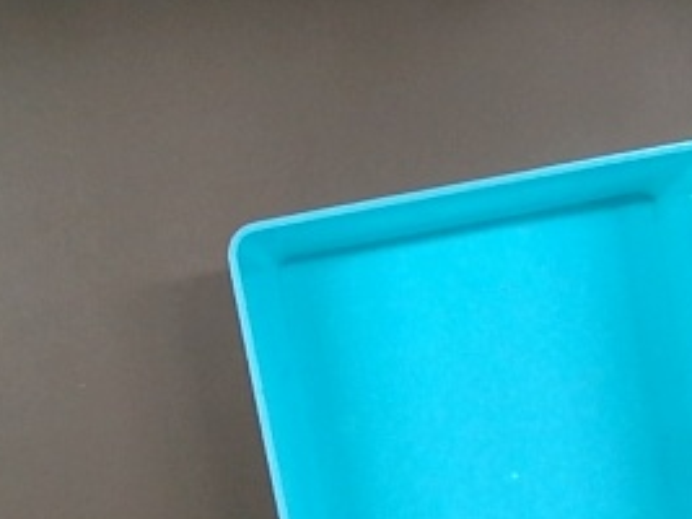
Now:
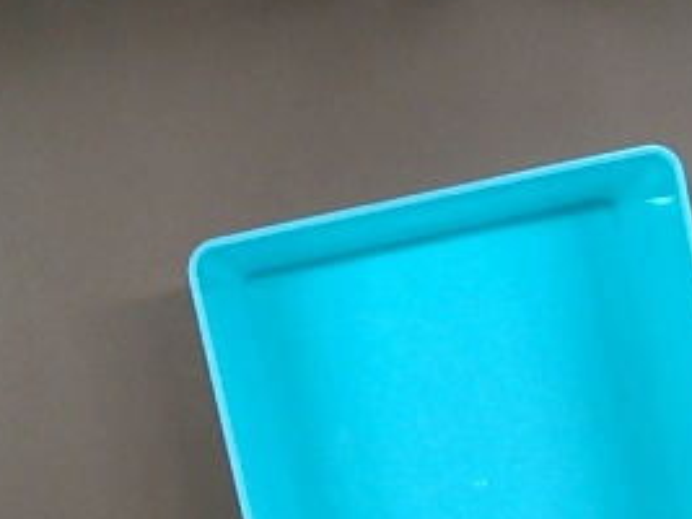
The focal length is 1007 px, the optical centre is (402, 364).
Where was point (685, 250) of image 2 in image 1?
out of view
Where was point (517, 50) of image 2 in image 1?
[561, 40]
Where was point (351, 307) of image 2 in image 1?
[387, 295]
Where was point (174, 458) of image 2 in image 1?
[205, 442]
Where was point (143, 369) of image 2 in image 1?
[176, 352]
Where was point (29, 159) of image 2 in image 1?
[65, 137]
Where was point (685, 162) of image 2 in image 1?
out of view
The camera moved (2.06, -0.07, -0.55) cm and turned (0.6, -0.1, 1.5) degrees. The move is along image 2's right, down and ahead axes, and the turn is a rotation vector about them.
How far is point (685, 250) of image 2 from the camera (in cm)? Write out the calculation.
In image 1: out of view, so can't triangulate
Depth ≈ 48.2 cm
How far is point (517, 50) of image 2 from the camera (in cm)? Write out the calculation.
In image 1: (561, 40)
Lens distortion: small
With the camera's turn undone = (561, 40) rotated by (-0.6, 0.1, -1.5) degrees = (554, 47)
Disparity in x = 554 - 517 = 37 px
Pixels from centre = 554 - 402 = 152 px
Depth = (focal length * move right - pixels from centre * move ahead) / disparity = (1007 * 2.06 - 152 * (-0.55)) / 37 = (2074.42 - (-83.6)) / 37 = 2158.02 / 37 = 58.3 cm
